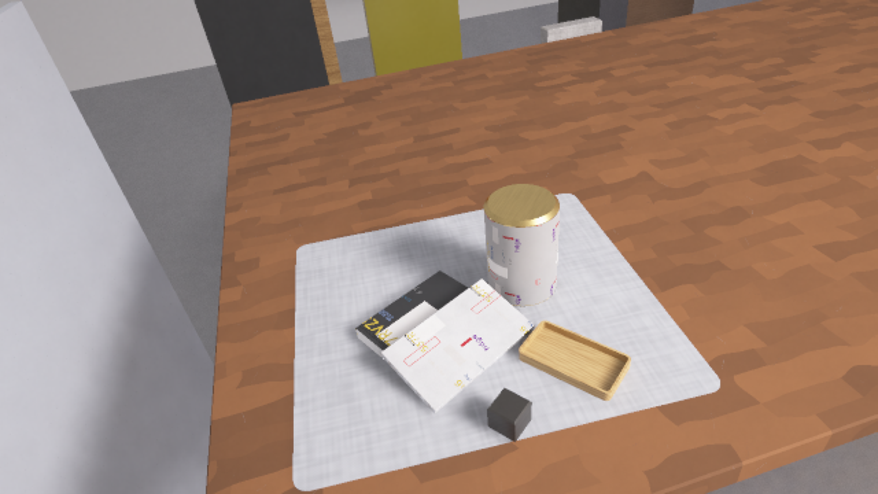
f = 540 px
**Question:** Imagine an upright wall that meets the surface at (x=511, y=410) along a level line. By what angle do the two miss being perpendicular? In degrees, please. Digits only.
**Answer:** 1

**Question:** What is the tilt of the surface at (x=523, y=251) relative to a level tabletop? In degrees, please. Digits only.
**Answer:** 90

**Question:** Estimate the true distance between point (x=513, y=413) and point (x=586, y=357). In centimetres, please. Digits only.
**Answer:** 10.8

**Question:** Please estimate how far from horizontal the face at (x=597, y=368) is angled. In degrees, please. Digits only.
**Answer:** 0

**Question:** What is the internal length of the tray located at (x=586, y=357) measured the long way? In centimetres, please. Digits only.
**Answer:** 8.7

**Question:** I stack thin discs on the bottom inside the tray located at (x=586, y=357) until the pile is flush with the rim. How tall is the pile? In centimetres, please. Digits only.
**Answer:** 0.9

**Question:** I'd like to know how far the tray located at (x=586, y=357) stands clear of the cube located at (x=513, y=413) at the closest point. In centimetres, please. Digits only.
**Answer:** 5.1

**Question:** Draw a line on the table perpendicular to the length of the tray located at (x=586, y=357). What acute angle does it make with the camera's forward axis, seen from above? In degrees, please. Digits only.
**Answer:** 37

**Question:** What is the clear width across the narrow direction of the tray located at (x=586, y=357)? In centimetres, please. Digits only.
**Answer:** 4.6

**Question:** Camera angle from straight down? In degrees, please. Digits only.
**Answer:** 53

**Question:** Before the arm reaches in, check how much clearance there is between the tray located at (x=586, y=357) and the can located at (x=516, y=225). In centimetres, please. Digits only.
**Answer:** 3.0

